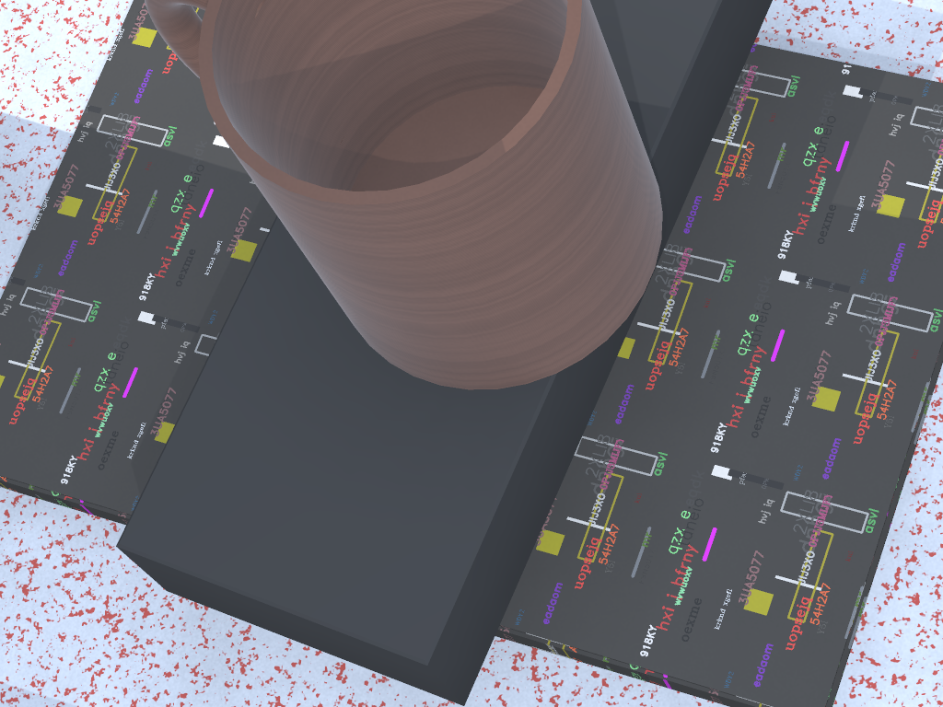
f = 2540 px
1. Is point (74, 204) less than 140 cm from the camera? Write 1 for yes and 0 for no.
1
2. Is the mug at pixel (418, 110) less than 30 cm from the camera? Write 1 for yes and 0 for no.
0
3. Is point (837, 399) less than 100 cm from the camera? Write 1 for yes and 0 for no.
1
4. Is point (270, 214) less than 40 cm from the camera? Write 1 for yes and 0 for no.
0
5. Is point (933, 125) less than 150 cm from the camera? Write 1 for yes and 0 for no.
1
